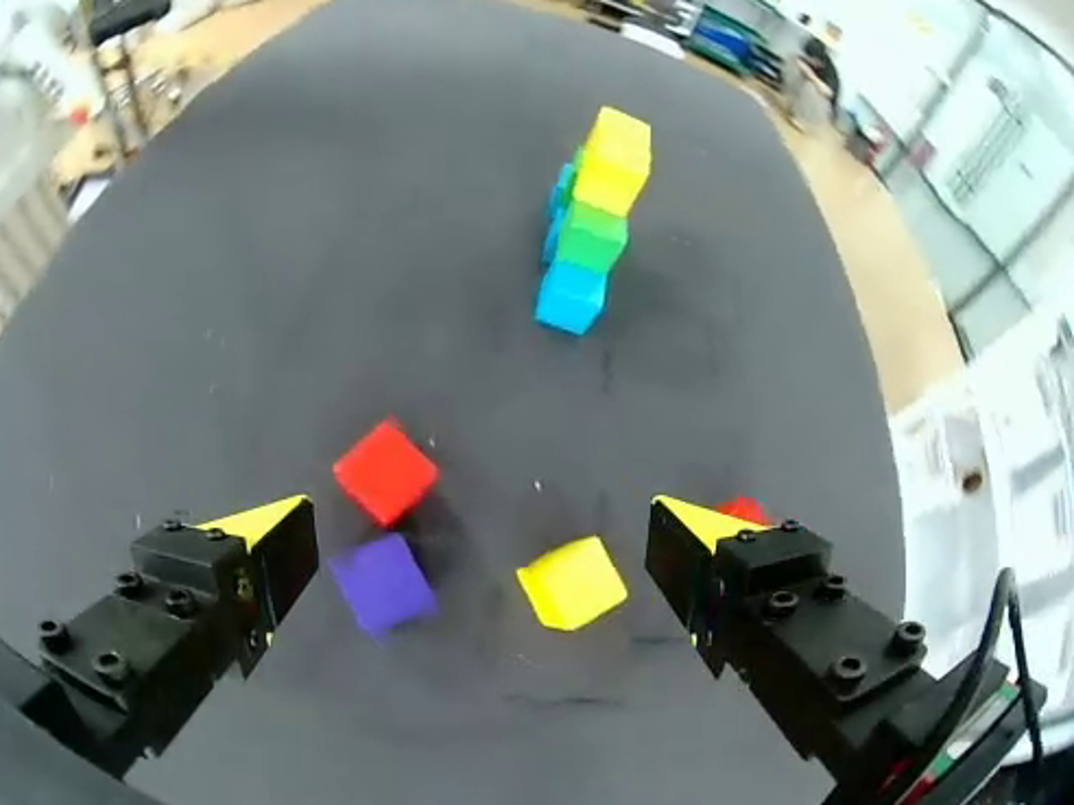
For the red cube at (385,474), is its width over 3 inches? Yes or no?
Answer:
No.
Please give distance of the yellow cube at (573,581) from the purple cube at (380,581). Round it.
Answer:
3 inches.
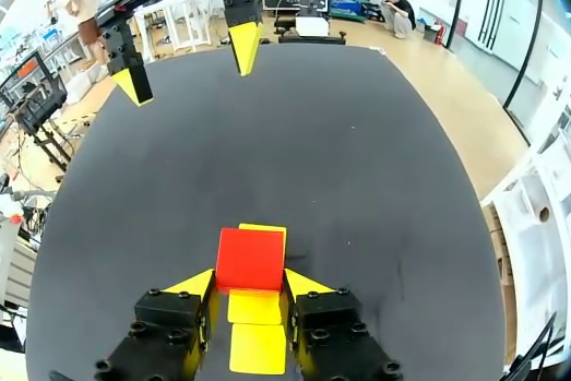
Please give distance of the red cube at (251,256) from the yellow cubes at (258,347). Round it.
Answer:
2 inches.
